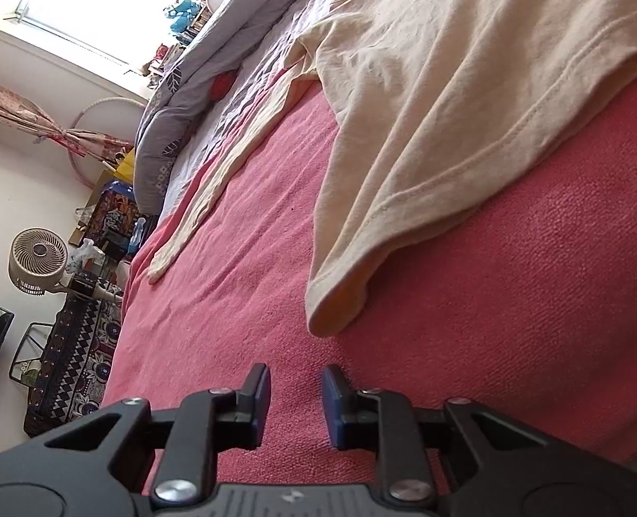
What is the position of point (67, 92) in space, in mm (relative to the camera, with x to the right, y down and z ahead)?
(-1675, -1159, 2146)

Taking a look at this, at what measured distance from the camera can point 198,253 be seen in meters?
0.433

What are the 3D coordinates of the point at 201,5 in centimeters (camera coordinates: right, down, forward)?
(-88.1, -200.5, 257.6)

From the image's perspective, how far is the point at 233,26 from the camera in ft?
3.270

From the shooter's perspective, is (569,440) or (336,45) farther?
(336,45)

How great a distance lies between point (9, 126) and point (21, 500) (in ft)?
10.155

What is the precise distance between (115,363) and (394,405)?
0.513 metres

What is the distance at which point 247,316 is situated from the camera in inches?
9.60

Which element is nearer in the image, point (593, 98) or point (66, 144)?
point (593, 98)

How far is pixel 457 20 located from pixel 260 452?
255 millimetres

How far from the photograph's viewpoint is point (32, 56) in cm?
193.1

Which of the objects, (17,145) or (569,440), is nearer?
(569,440)

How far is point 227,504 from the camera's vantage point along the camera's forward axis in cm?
5.4

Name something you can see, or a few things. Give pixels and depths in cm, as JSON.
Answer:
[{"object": "fan", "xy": [38, 259], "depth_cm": 131.7}, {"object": "red blanket", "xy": [241, 280], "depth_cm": 28.5}, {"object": "beige long-sleeved shirt", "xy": [454, 121], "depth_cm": 14.6}, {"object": "patterned box", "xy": [81, 360], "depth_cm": 132.0}]

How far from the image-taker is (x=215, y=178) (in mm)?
563

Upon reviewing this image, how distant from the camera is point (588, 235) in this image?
101 millimetres

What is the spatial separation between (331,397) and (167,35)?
342.8cm

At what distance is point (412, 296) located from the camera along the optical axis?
0.145 meters
